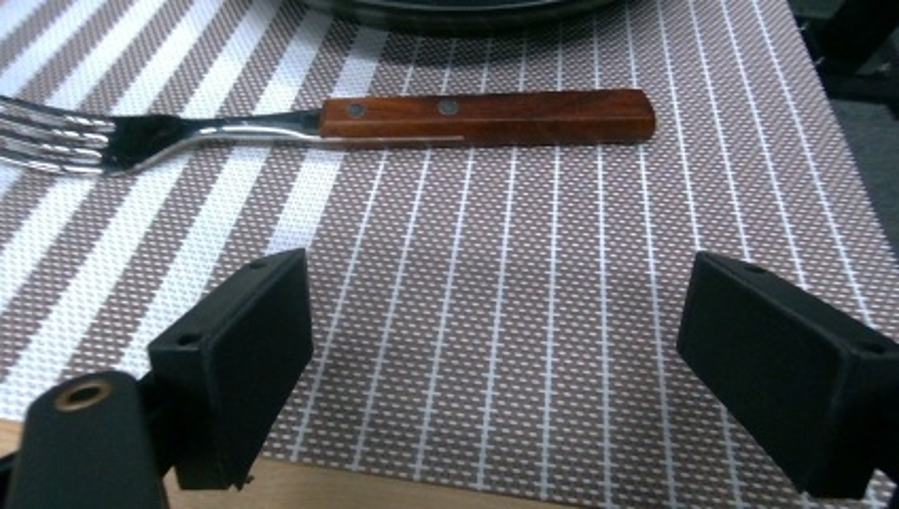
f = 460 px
Input: Figure out the length of the wooden utensil handle. Measure in centimeters. Just the number.
Output: 9.7
Input: open gripper how much for the wooden utensil handle? Measure in centimeters. Just the number.
Output: 1.4
Input: Which is nearer to the camera, would you say: the placemat or the fork?
Output: placemat
Input: how far is the wooden utensil handle at (575,117) from the fork at (58,141) in real life
Measure in centimeters. Just the number.
Output: 15.4
